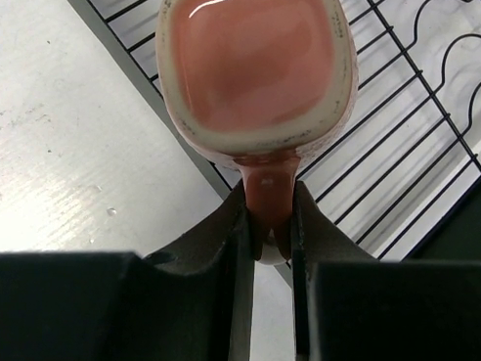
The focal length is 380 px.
Prompt: In a straight line, how far is the pink mug at (259, 49) from the fingertips (meters)? Number only.
Response: 0.07

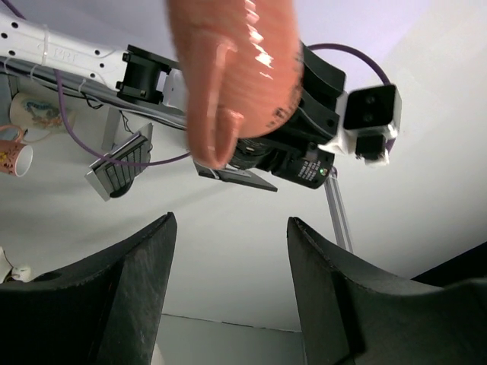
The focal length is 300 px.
Prompt: In a straight line, how far is the mug at (237, 68) from the fingertips (meters)? Number only.
Response: 0.07

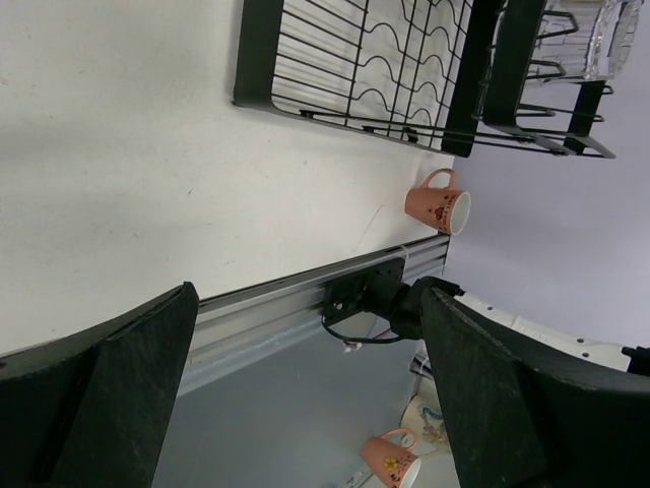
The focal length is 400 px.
Prompt: In a straight line, how far is the rack at (345, 71) from the fingertips (meters)? Number only.
Response: 0.36

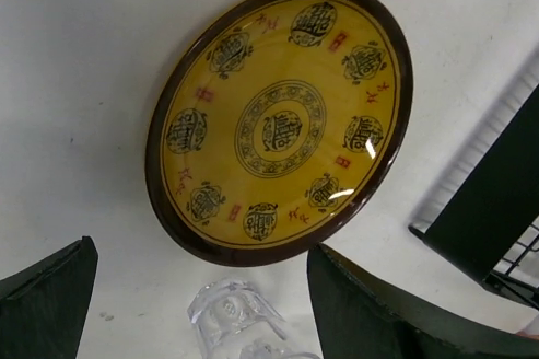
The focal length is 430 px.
Prompt: In a straight line, how far is the plate at (279, 119) from the fingertips (meters)? Number only.
Response: 0.10

